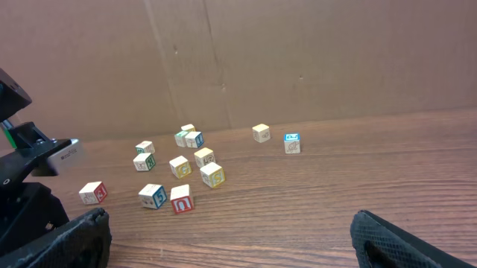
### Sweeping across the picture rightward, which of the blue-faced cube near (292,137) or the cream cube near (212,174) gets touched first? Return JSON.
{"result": "the cream cube"}

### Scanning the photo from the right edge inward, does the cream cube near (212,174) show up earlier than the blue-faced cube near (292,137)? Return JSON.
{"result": "no"}

